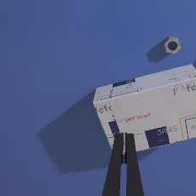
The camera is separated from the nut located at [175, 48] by 18.4cm.
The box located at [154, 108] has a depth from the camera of 18.5cm.
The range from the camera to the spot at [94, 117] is 23.1cm.
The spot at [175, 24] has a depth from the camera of 17.9cm.
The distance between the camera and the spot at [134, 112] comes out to 18.9cm.
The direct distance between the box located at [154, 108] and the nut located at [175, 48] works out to 5.4cm.
